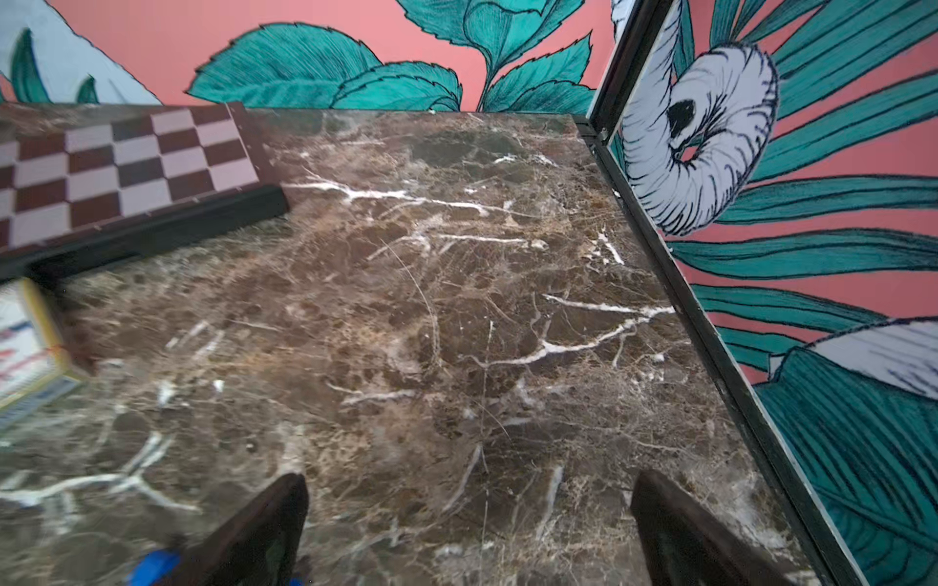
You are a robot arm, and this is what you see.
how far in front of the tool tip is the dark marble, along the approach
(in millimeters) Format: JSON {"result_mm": 150}
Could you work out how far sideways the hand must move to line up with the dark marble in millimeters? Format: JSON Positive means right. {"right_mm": -30}
